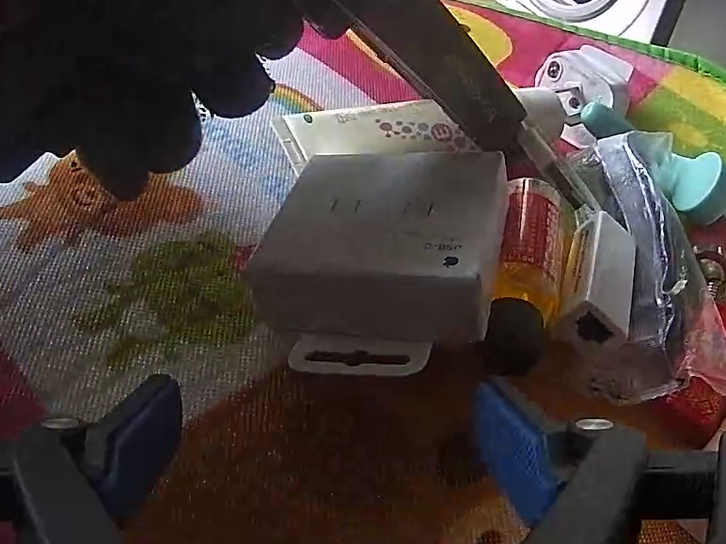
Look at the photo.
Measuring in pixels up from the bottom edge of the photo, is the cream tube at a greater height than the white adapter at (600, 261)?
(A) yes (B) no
(A)
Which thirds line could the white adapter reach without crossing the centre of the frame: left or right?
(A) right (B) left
(A)
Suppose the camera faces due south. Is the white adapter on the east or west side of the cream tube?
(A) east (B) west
(B)
